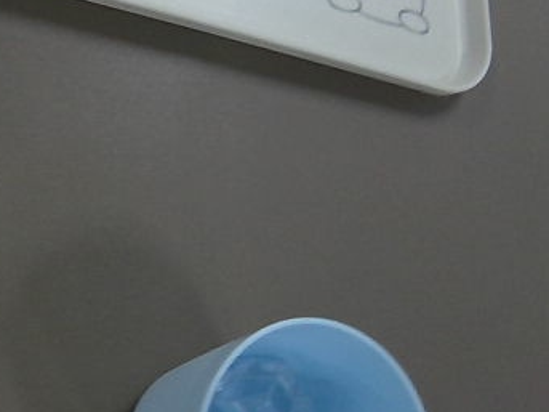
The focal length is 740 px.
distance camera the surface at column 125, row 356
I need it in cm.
It's roughly 27 cm from the lens.
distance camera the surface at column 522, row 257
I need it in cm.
It's roughly 38 cm from the lens.
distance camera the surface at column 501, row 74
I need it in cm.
It's roughly 40 cm from the lens.
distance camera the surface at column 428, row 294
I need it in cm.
It's roughly 35 cm from the lens.
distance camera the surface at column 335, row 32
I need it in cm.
It's roughly 35 cm from the lens.
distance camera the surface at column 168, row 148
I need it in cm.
It's roughly 30 cm from the lens.
